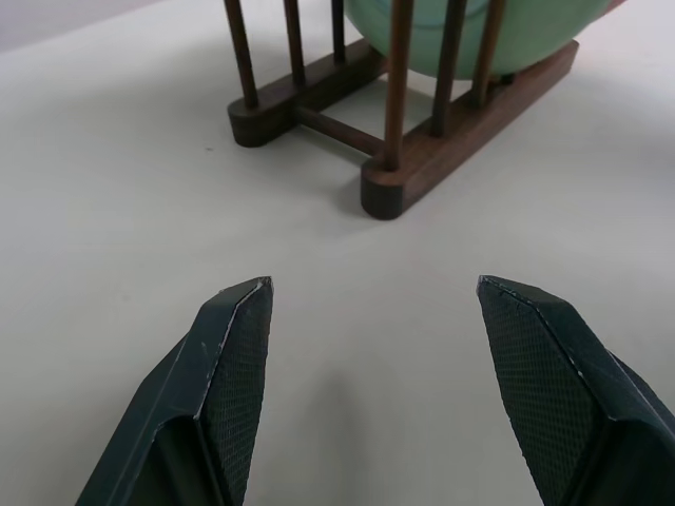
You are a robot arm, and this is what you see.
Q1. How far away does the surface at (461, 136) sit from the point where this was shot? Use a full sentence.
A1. Along the camera's viewing axis, the surface at (461, 136) is 20.3 cm out.

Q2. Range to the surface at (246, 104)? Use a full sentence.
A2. Seen from the camera, the surface at (246, 104) lies at a depth of 22.8 cm.

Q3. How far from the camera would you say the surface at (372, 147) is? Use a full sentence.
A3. Relative to the camera, the surface at (372, 147) sits at a depth of 20.3 cm.

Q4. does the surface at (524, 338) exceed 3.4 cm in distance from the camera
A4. yes

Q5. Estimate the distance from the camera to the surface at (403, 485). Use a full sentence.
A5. Along the camera's viewing axis, the surface at (403, 485) is 10.7 cm out.

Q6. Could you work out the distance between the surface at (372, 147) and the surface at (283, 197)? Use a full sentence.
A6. The distance of the surface at (372, 147) from the surface at (283, 197) is about 5.0 cm.

